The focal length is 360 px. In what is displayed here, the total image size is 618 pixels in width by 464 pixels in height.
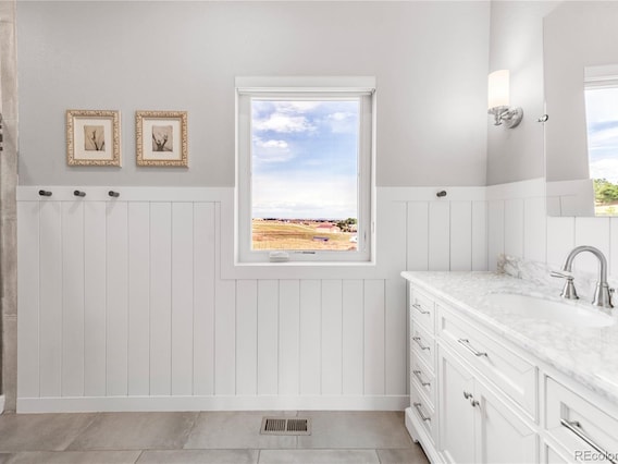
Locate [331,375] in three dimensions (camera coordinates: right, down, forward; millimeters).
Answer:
(133, 869, 2177)

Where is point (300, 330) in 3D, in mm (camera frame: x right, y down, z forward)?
(-52, 599, 2171)

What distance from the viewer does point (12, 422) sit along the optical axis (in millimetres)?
1979

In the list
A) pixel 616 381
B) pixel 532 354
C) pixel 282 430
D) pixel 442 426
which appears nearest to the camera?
pixel 616 381

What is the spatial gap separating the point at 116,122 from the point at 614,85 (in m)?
2.36

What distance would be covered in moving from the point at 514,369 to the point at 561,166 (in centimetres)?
100

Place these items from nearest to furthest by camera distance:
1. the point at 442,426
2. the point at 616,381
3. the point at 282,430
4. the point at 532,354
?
1. the point at 616,381
2. the point at 532,354
3. the point at 442,426
4. the point at 282,430

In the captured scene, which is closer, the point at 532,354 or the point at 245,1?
the point at 532,354

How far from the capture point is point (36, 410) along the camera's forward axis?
6.80 ft

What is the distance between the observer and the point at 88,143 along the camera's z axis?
2.06 meters

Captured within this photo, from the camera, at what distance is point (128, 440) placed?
1845 mm

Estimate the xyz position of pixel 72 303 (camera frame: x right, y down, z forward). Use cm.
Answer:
(-142, 43, 209)

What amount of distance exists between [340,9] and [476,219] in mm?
1504

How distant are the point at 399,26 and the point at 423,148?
0.74 m

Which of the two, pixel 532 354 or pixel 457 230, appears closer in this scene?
pixel 532 354

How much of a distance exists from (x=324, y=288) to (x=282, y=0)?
5.70 feet

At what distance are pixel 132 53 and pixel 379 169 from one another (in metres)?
1.62

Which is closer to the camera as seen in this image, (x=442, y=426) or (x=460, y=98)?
(x=442, y=426)

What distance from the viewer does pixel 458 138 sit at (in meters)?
2.19

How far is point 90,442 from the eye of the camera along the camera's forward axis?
1.82m

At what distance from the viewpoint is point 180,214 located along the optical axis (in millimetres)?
2119

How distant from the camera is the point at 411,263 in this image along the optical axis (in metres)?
2.21

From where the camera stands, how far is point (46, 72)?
2048 millimetres
